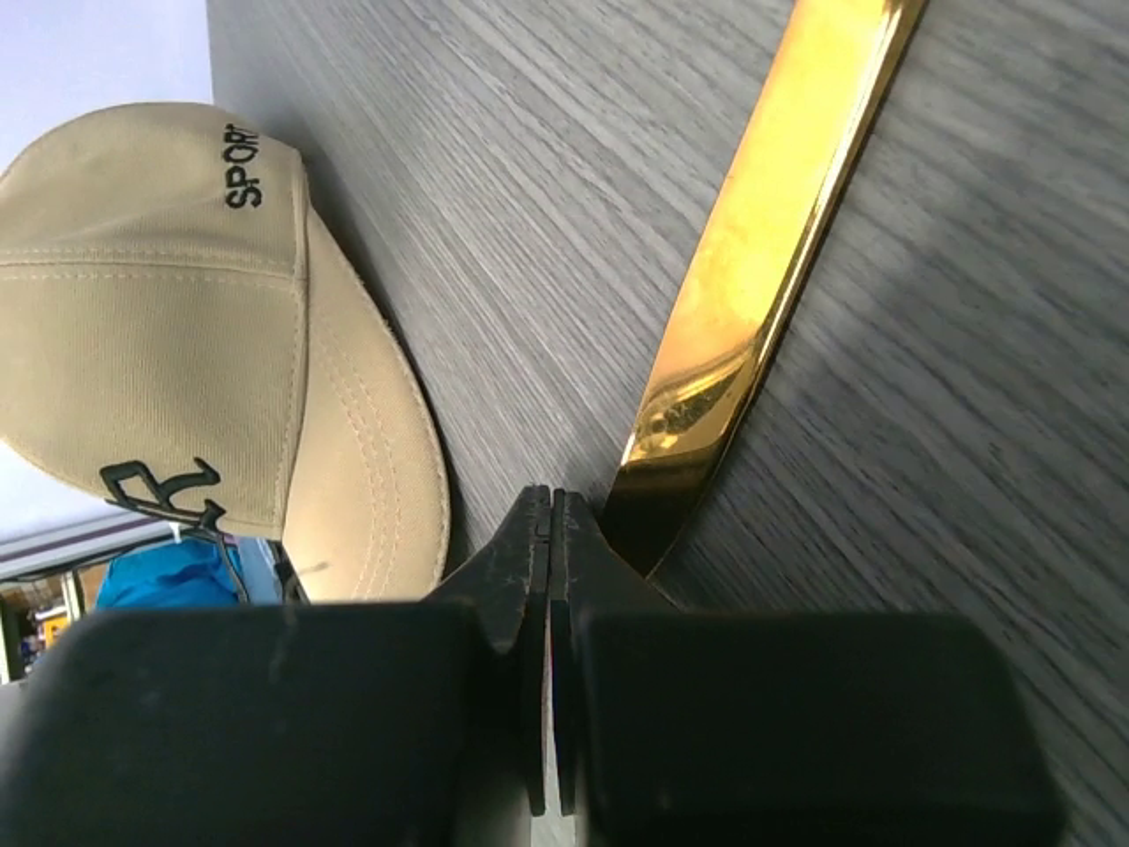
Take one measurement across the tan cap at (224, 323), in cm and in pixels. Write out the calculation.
Physical size: about 14.9 cm
Endpoints: (224, 113), (224, 530)
Size in the image = 530 - 113 = 417 px
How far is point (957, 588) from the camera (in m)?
0.08
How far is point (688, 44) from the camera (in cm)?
9.9
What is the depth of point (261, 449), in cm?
23.5
